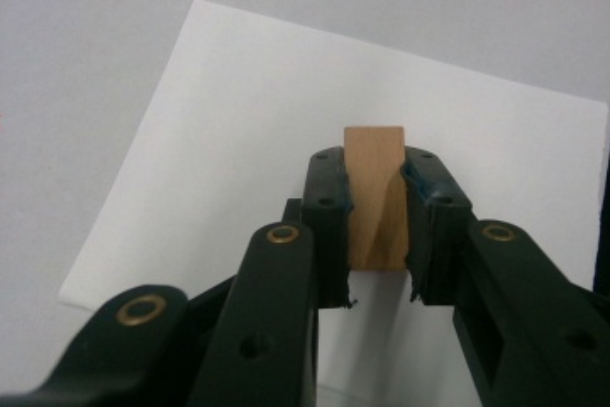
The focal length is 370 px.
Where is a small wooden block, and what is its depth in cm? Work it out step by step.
Pixel: (377, 197)
Edges: (373, 125), (378, 268)
Span in pixels = √((378 - 373)² + (268 - 125)²) = 143 px
Physical span ≈ 3.8 cm
Depth = focal length × physical span / span in pixels = 370 × 3.8 / 143 = 9.8 cm
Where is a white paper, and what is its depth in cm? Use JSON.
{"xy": [248, 144], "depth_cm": 11.7}
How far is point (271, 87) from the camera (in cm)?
12.1
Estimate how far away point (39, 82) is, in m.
0.124
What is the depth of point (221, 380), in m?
0.046
